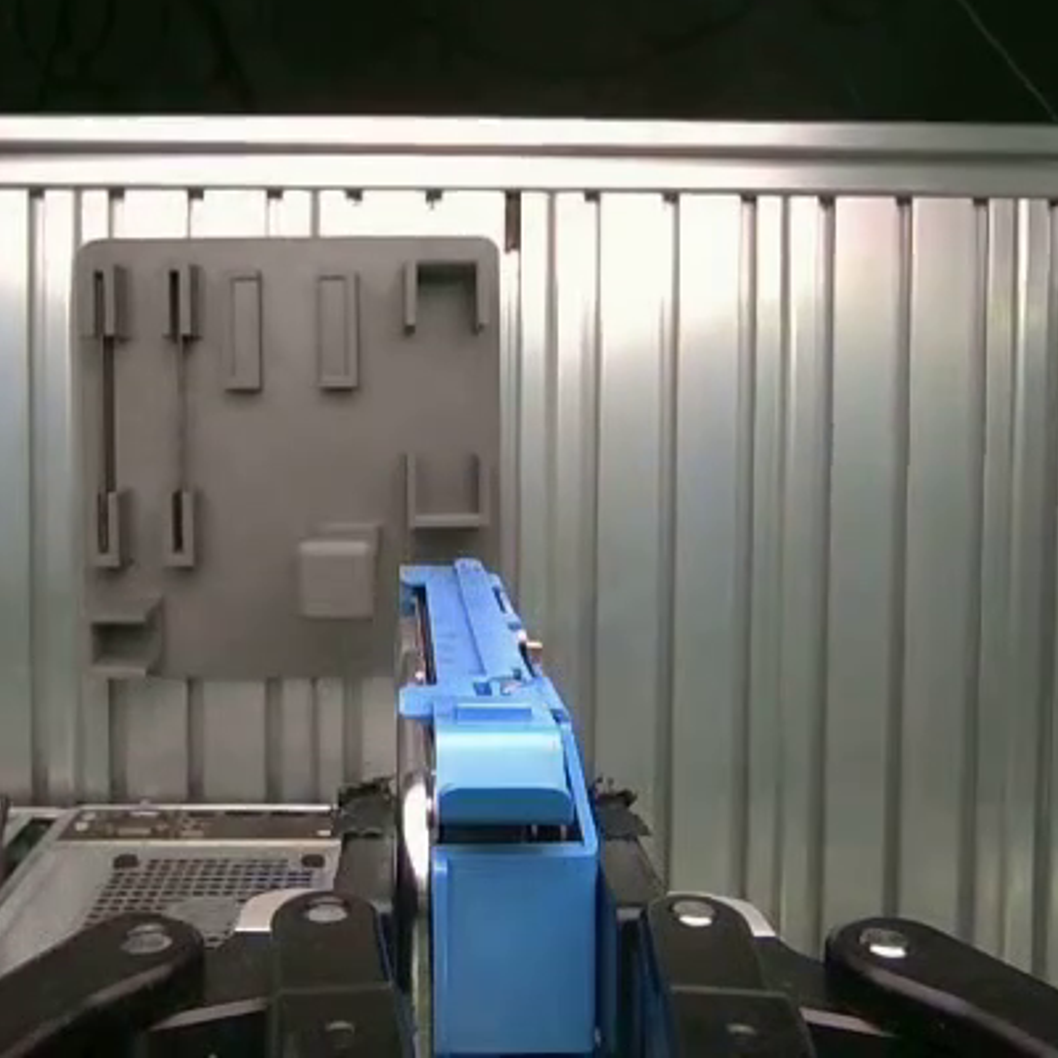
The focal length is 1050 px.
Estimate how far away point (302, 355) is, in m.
0.512
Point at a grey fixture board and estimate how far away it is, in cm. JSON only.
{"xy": [289, 398], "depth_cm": 51.3}
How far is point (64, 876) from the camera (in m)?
0.440
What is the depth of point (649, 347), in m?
0.526
